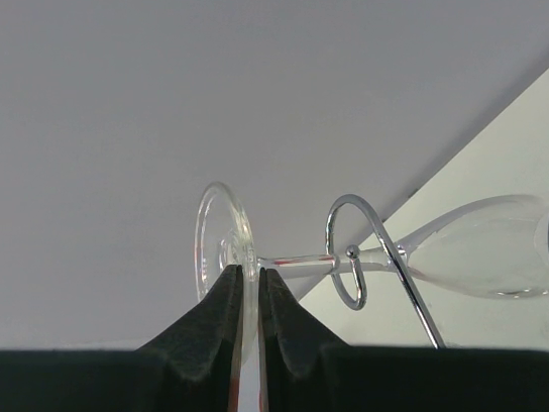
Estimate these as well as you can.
* **the spot at column 337, row 7 z distance from camera:** 39 centimeters.
* **closest between the spot at column 519, row 244 and the spot at column 216, row 134:** The spot at column 519, row 244.
* **the spot at column 402, row 18 camera distance:** 41 centimeters.
* **the spot at column 94, row 25 depth (from camera):** 36 centimeters.
* **the spot at column 481, row 19 z distance from camera:** 42 centimeters.
* **Euclidean the spot at column 333, row 120–the spot at column 519, row 244:** 23 centimeters.
* **measured depth of the spot at column 333, row 120:** 51 centimeters.
* **d(the spot at column 402, row 18, the spot at column 94, row 25):** 27 centimeters.
